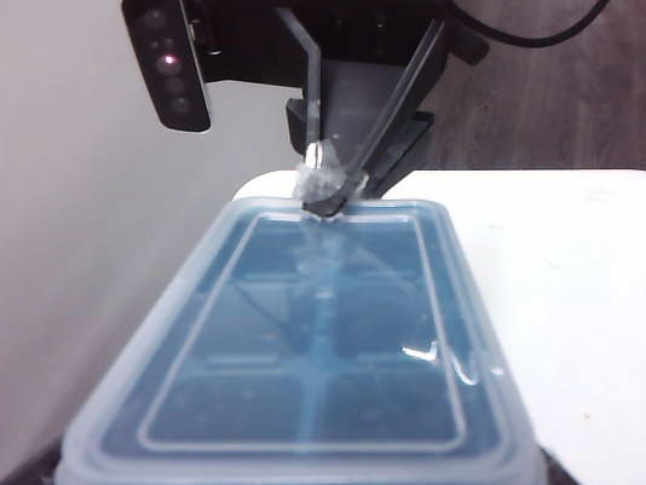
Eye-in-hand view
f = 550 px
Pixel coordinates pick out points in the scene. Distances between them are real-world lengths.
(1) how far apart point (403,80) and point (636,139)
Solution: Approximately 1665 millimetres
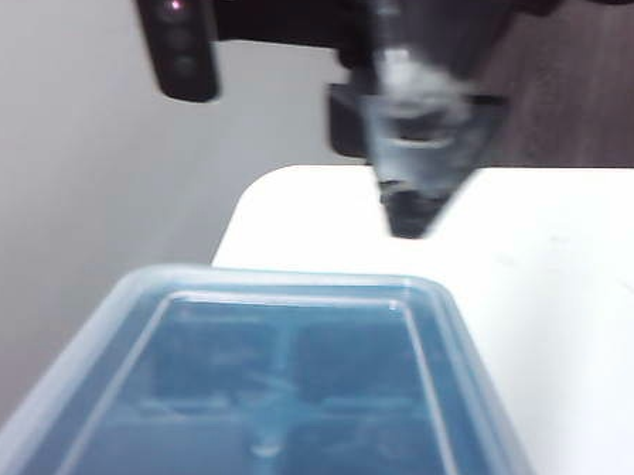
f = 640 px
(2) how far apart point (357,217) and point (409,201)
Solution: Approximately 370 millimetres
